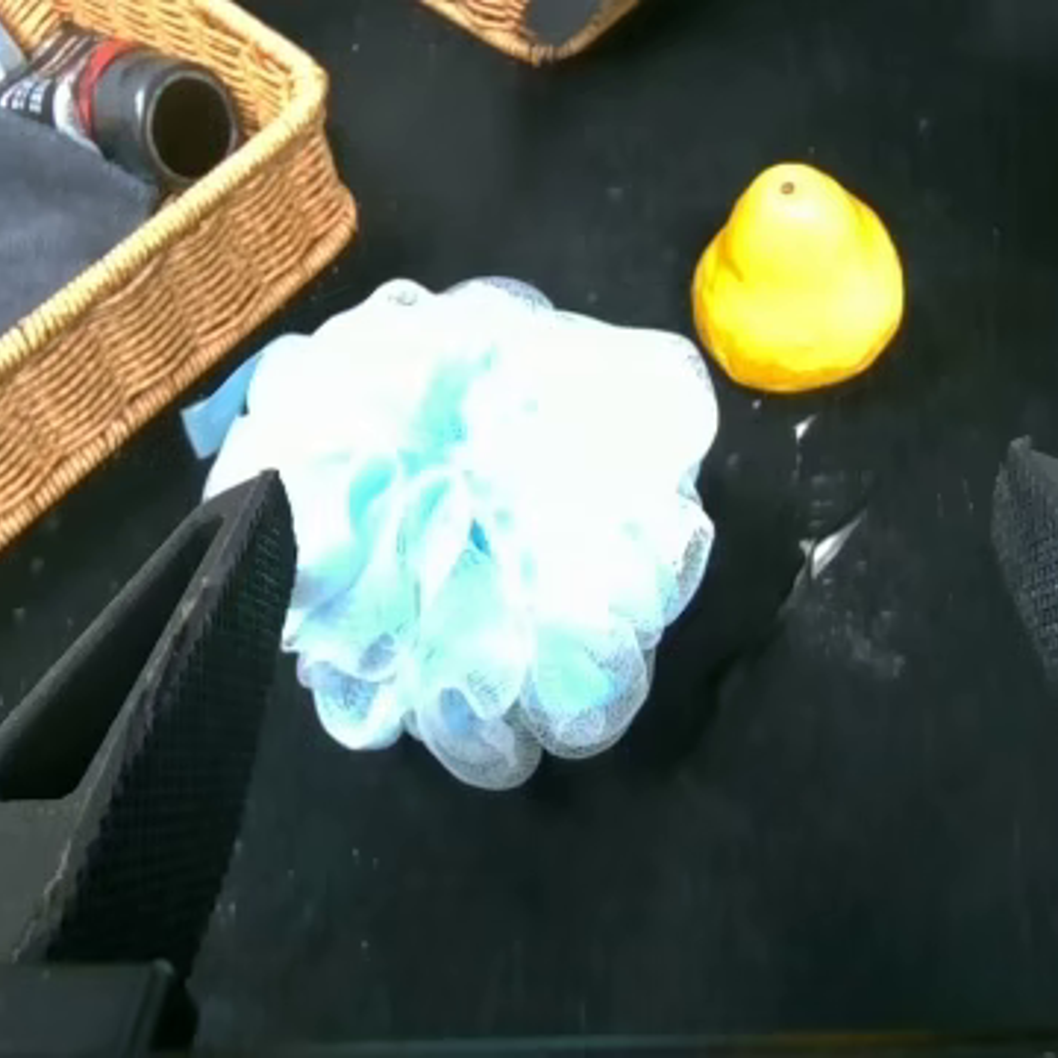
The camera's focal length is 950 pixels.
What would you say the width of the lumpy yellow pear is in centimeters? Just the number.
6.9
